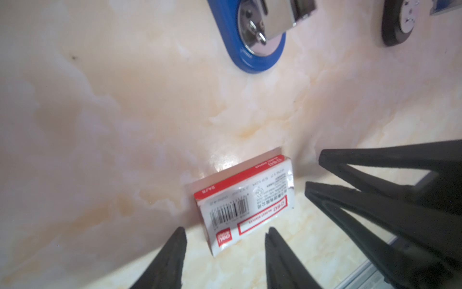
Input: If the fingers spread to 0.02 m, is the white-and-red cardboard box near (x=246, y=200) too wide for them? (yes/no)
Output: Yes.
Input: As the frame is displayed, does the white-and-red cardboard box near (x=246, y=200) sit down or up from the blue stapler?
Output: Down.
